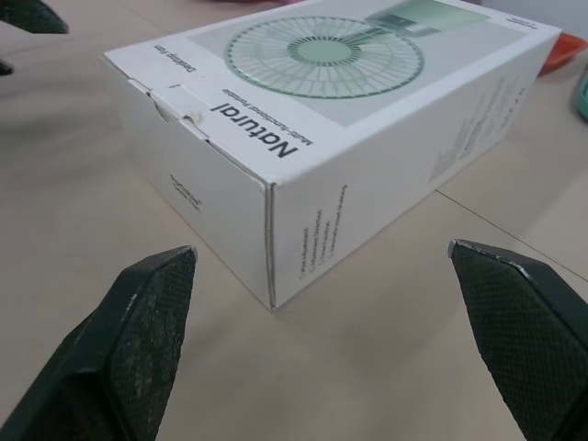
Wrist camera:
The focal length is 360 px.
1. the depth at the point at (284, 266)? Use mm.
It's about 171 millimetres away.
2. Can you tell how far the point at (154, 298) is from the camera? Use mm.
I'd estimate 72 millimetres.
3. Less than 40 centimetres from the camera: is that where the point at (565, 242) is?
yes
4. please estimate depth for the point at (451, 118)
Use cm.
Depth: 20.5 centimetres.
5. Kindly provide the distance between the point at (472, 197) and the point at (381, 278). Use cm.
Around 10.5 centimetres.
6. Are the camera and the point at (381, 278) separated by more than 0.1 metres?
yes
